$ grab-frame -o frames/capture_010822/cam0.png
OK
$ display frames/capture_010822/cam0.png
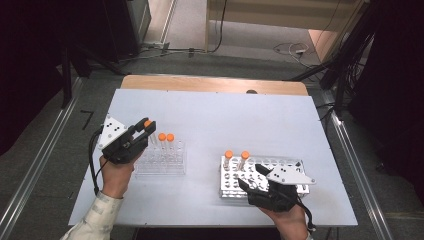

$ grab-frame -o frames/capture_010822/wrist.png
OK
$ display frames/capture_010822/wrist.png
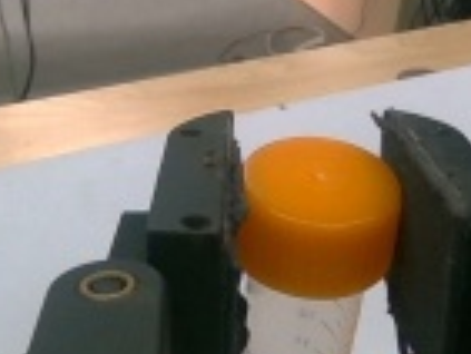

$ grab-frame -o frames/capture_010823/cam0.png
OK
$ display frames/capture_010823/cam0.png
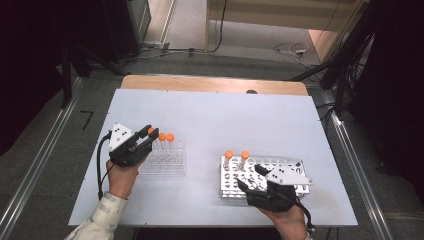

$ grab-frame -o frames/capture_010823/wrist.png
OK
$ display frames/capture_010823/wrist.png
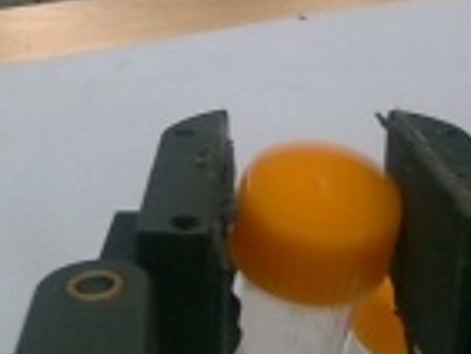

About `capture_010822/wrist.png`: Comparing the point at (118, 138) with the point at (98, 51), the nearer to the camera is the point at (118, 138).
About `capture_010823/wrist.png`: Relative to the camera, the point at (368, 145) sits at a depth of 35.3 cm.
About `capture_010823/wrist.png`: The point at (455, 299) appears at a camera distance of 7.9 cm.
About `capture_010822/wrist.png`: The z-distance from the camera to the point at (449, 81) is 53.2 cm.
